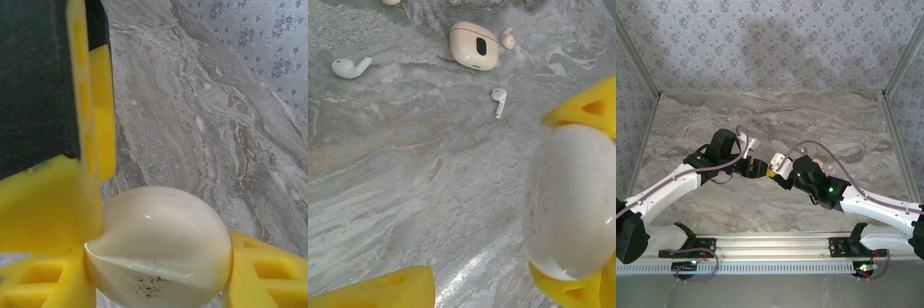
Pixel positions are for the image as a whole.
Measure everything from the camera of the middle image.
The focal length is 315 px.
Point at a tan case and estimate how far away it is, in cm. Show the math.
Position in the image: (473, 45)
Edge pixels: (450, 38), (499, 54)
Size in pixels = sqrt((499 - 450)^2 + (54 - 38)^2) = 52 px
Physical size: about 5.3 cm
Depth = focal length * physical size / size in pixels = 315 * 5.3 / 52 = 32.1 cm
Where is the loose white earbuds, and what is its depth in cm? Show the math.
Position in the image: (350, 67)
Edge pixels: (332, 69), (367, 67)
Size in pixels = sqrt((367 - 332)^2 + (69 - 67)^2) = 35 px
Physical size: about 2.6 cm
Depth = focal length * physical size / size in pixels = 315 * 2.6 / 35 = 23.4 cm
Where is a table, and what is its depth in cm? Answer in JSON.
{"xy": [373, 181], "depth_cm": 24.2}
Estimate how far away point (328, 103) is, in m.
0.234
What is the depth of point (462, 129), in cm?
30.4
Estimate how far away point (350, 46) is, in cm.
25.4
